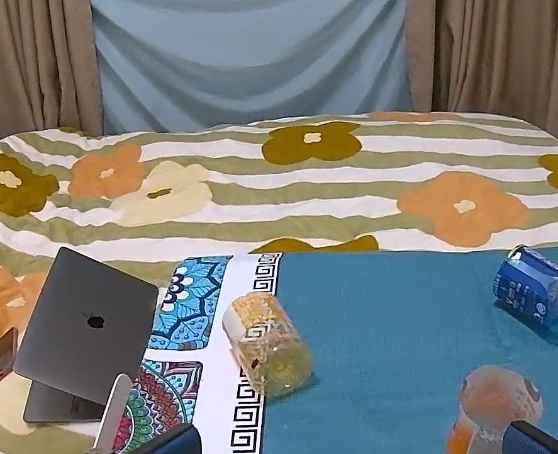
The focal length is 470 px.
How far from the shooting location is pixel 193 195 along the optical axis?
42.09 inches

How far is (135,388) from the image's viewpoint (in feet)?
1.299

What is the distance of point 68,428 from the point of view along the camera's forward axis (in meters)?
0.581

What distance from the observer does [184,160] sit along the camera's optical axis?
1.210 metres

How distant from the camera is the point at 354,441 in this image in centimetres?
33.2

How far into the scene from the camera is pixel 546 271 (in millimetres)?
379

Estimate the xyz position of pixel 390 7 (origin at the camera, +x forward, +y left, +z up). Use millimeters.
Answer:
(1431, -337, 751)

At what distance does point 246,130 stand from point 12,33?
3.068 ft

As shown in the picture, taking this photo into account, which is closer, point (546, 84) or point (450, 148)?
point (450, 148)

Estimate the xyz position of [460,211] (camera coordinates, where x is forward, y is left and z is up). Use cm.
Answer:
(89.9, -36.1, 3.9)

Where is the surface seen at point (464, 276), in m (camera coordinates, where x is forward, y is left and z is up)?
(0.480, -0.200, -0.050)

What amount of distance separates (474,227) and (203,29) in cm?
113.6

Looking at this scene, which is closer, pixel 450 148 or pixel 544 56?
pixel 450 148

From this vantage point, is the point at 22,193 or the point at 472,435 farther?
the point at 22,193

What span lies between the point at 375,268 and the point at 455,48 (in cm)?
113.7

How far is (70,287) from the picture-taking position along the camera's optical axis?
70.3cm

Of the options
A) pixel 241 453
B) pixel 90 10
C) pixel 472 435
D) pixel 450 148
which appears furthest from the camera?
pixel 90 10

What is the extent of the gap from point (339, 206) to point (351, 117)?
478 millimetres

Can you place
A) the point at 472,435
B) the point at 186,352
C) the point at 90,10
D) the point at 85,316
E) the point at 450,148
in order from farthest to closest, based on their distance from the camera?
the point at 90,10 → the point at 450,148 → the point at 85,316 → the point at 186,352 → the point at 472,435

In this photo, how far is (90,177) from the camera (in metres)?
1.242

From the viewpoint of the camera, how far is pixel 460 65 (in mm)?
1371

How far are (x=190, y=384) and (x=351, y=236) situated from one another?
0.530 metres

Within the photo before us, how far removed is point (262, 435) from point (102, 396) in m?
0.337
